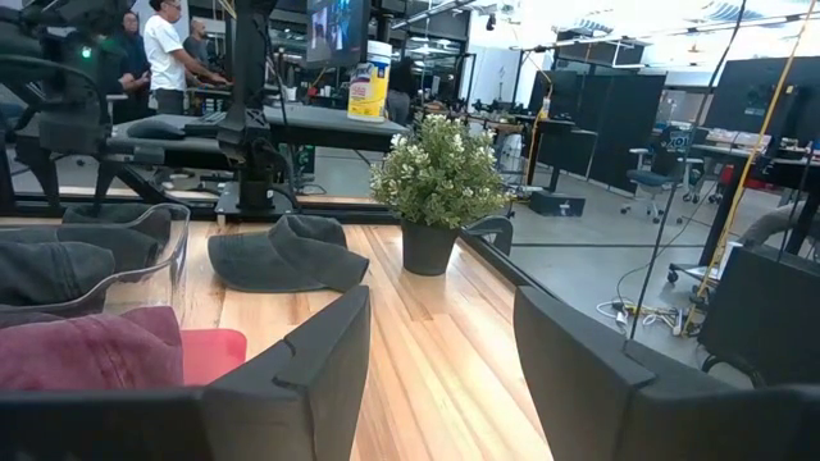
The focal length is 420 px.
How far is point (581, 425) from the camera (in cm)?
7.4
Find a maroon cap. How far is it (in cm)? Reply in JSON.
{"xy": [104, 351], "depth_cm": 22.2}
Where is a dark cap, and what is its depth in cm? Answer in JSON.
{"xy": [295, 258], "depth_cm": 52.4}
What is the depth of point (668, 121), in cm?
461.4
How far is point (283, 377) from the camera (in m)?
0.06
